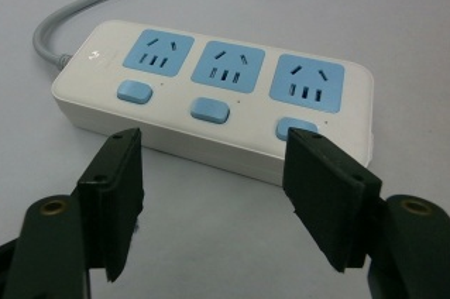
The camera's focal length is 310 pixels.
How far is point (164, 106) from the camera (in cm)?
15.7
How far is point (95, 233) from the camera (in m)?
0.07
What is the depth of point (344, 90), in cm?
15.4
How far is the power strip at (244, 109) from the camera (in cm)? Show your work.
Physical size: about 16.5 cm
Opposite edges: (61, 74), (371, 134)
Size in pixels = sqrt((371 - 61)^2 + (134 - 74)^2) = 316 px
Distance = focal length * physical size / size in pixels = 310 * 16.5 / 316 = 16.2 cm
